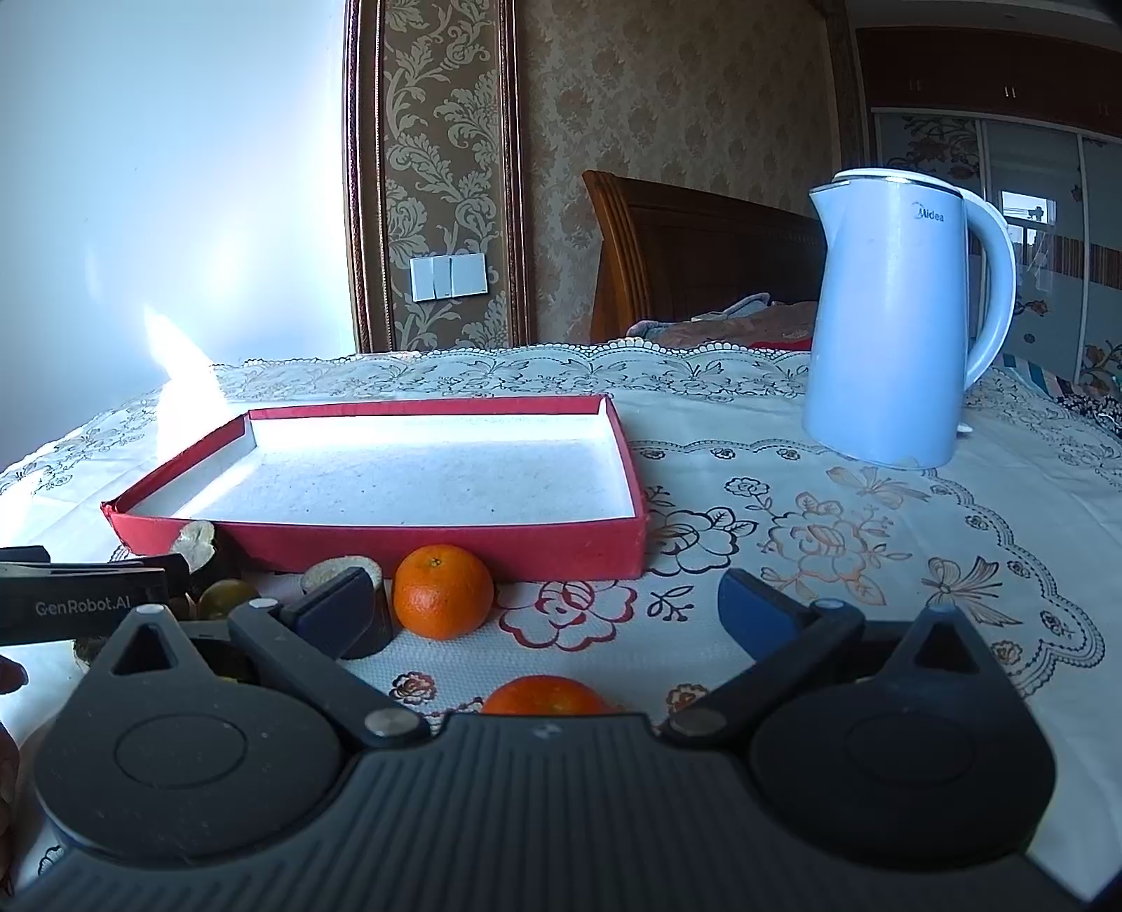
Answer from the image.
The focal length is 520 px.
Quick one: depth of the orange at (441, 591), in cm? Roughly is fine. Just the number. 20
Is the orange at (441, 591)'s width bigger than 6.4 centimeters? Nope.
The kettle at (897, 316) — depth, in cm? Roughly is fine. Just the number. 32
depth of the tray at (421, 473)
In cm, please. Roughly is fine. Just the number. 35
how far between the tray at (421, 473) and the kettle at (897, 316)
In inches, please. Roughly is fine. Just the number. 15
